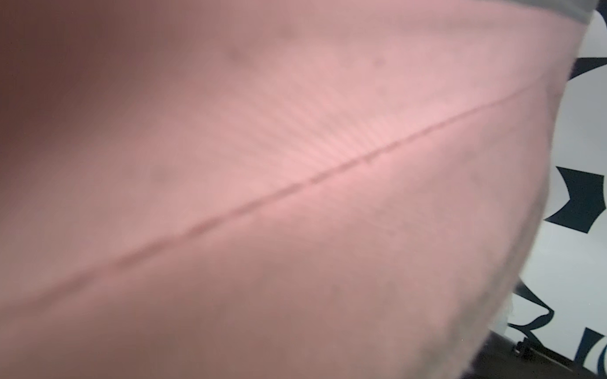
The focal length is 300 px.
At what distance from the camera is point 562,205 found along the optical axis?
0.512 meters

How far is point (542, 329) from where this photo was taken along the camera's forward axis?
23.51 inches

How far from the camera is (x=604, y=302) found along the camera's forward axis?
513 mm

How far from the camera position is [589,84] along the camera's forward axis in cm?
44.0

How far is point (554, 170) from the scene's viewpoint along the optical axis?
1.654 feet

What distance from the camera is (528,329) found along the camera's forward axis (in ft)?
2.021

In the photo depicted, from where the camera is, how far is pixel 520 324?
62.5cm

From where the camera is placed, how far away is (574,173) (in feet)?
1.593
